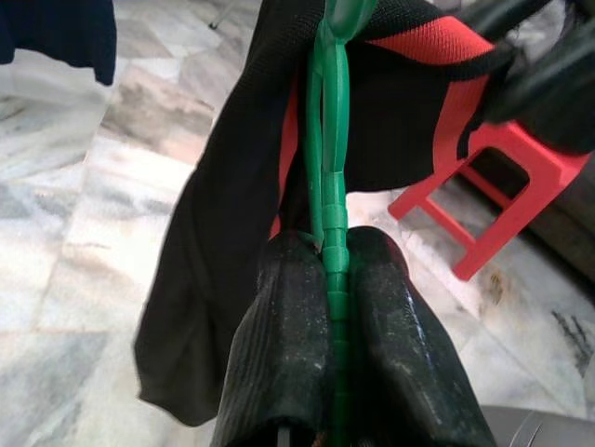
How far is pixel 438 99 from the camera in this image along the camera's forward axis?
0.132m

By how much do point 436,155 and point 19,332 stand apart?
2.779ft

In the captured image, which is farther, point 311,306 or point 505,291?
point 505,291

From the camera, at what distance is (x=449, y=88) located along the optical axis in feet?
0.418

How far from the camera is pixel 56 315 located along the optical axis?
0.751 m

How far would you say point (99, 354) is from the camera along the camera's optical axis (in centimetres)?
74.3

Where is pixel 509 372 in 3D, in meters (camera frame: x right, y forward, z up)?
(0.580, 1.035, -0.420)

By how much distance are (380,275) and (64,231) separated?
3.152 ft

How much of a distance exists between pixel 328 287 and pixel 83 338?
0.837 m

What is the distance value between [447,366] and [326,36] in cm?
7.1

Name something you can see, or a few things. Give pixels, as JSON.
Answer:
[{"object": "red stool", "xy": [492, 199]}]

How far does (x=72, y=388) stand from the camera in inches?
27.50

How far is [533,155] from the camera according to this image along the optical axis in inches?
36.02

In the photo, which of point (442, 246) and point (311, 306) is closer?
point (311, 306)

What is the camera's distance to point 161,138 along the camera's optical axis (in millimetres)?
1108

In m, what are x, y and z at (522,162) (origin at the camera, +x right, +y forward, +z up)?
(0.556, 0.939, 0.150)

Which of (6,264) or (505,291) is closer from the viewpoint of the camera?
(6,264)

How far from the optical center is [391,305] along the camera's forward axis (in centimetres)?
6.2
